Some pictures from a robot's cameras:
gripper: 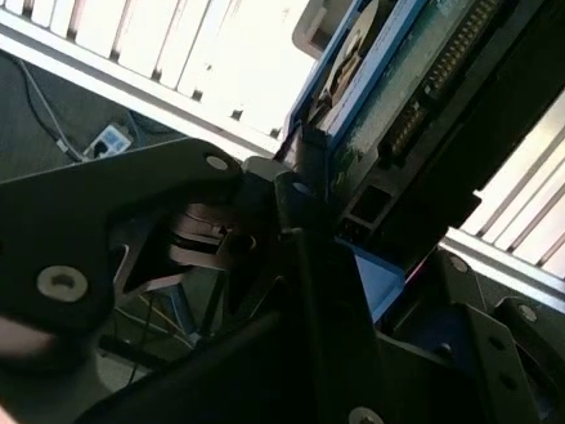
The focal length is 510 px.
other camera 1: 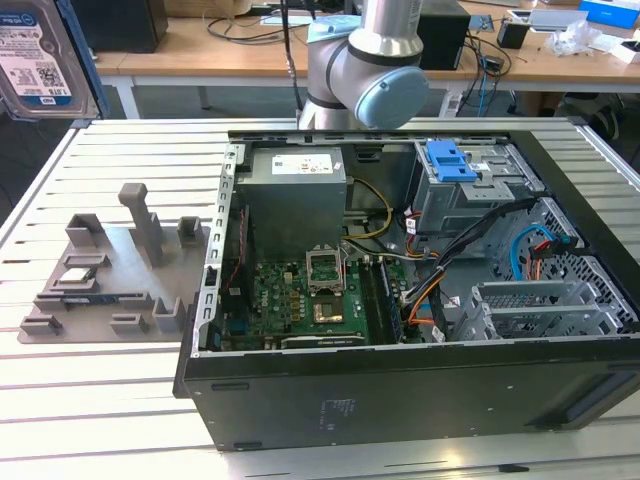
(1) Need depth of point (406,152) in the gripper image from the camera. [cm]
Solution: 11.0 centimetres
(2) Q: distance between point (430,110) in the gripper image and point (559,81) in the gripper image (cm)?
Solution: 2.6 centimetres
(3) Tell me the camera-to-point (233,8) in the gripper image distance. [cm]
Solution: 44.0 centimetres
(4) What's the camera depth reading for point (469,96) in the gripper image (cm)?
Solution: 10.2 centimetres
